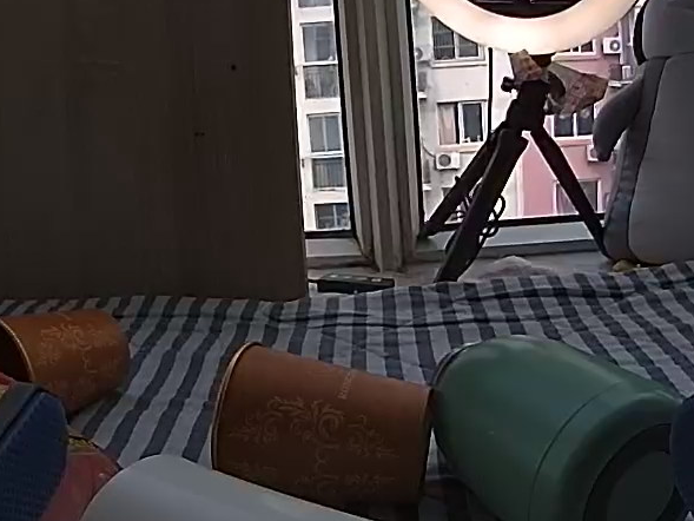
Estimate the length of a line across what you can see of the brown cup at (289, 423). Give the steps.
True size ≈ 8.9 cm
Edge pixels: (214, 406), (427, 455)
Apparent size = √((427 − 214)² + (455 − 406)²) = 219 px
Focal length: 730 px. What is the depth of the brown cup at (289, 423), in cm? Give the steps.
Distance from the camera = focal length × true size ÷ apparent size = 730 × 8.9 ÷ 219 = 29.7 cm
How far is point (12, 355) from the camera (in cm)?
35.7
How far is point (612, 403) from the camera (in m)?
0.227
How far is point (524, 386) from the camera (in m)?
0.261
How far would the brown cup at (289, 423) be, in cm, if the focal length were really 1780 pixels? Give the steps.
Distance from the camera = focal length × true size ÷ apparent size = 1780 × 8.9 ÷ 219 = 72.3 cm
